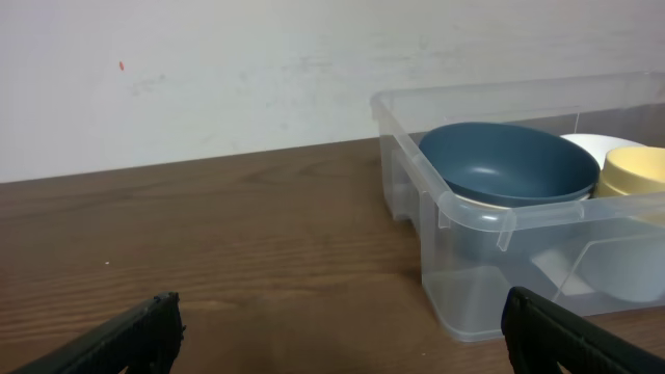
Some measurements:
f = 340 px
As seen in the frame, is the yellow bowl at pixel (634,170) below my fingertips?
no
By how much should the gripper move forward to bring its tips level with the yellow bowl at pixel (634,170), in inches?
6.1 inches
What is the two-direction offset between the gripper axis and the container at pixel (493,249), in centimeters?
9.6 centimeters right; 5.0 centimeters down
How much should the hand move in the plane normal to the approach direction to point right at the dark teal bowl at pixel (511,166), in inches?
8.2 inches right; 3.2 inches down
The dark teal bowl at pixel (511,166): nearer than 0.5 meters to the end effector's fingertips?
yes
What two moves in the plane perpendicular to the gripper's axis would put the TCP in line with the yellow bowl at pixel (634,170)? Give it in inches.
8.6 inches right; 1.0 inches down
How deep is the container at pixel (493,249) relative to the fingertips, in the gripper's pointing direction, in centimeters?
9.5 centimeters
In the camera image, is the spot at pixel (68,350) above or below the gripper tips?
below
